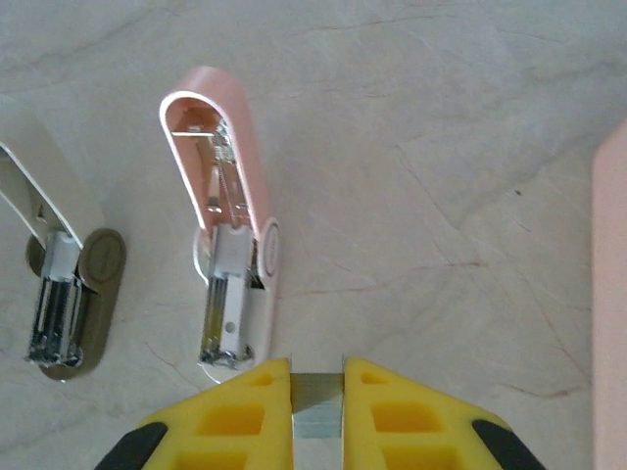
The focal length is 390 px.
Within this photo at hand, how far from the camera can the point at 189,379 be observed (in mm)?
159

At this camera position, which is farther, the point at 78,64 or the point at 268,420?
the point at 78,64

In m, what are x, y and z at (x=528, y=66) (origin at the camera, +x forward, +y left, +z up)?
(0.160, -0.092, 0.071)

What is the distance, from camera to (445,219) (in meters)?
0.15

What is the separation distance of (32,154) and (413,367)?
151 millimetres

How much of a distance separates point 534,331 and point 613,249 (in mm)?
42

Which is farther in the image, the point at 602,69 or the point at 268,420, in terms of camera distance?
the point at 602,69

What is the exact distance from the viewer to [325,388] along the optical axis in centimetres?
8.5

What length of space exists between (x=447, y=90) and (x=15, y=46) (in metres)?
0.22

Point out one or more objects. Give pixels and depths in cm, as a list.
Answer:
- beige stapler [88,284]: 15.2 cm

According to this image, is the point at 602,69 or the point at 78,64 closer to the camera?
the point at 602,69

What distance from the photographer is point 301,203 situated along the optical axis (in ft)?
0.54

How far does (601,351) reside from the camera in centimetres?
13.8

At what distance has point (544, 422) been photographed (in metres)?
0.14

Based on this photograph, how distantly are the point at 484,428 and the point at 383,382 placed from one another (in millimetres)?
21

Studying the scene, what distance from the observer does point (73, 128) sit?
0.618ft

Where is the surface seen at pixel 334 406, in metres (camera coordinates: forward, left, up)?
(0.087, -0.006, -0.039)

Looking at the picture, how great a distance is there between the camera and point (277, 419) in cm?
6.4
